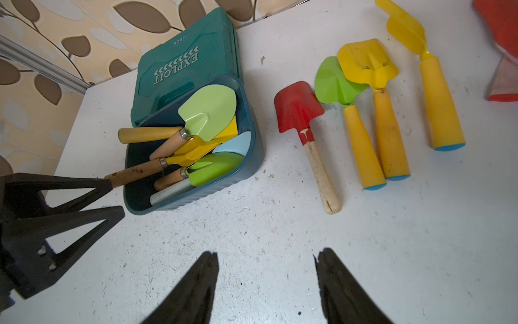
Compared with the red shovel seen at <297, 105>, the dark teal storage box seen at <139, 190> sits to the left in the photo.
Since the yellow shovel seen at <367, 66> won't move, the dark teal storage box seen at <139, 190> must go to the right in the image to meet it.
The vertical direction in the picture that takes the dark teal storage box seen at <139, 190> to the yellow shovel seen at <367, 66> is up.
